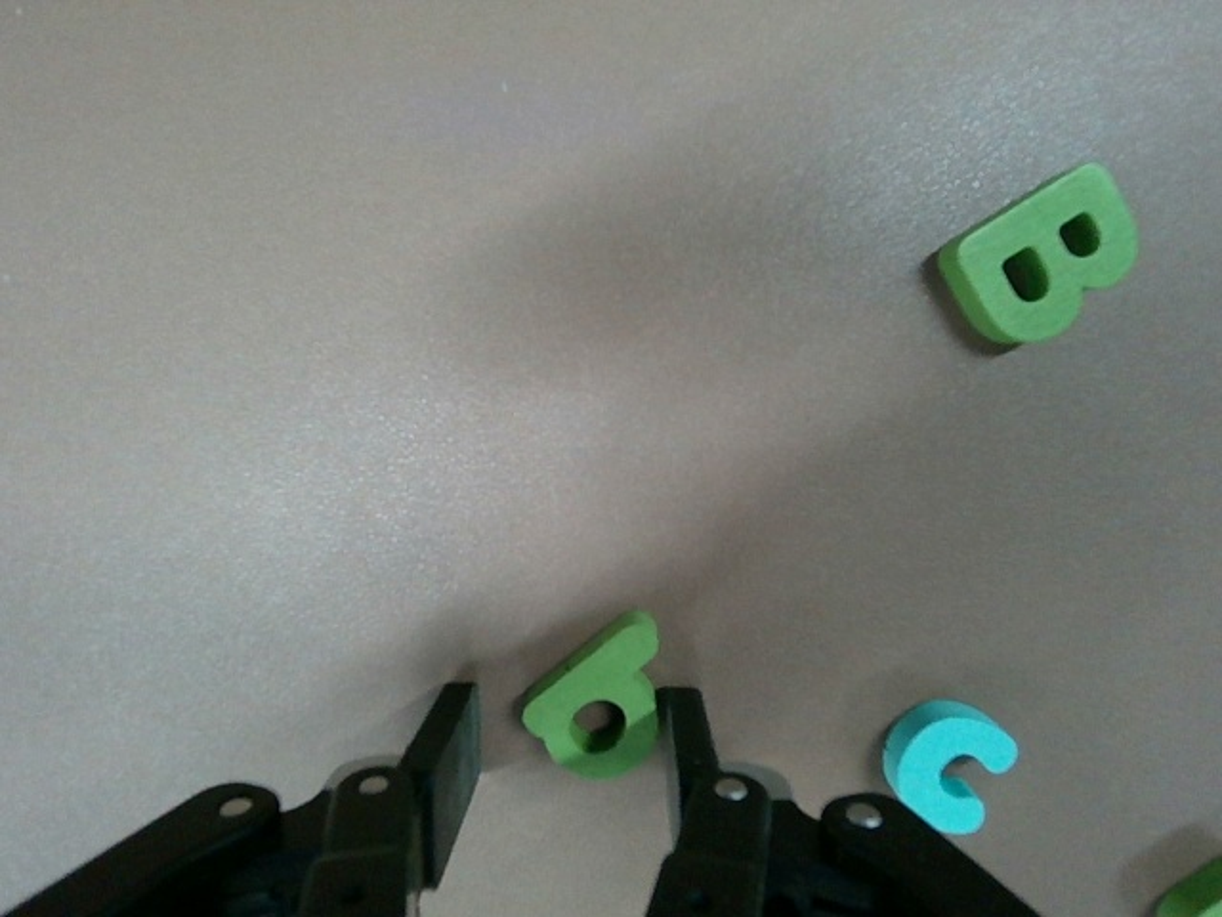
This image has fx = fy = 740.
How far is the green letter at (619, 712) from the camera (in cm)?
14.9
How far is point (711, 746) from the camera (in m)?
0.133
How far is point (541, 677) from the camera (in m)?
0.155
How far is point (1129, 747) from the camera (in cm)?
15.6
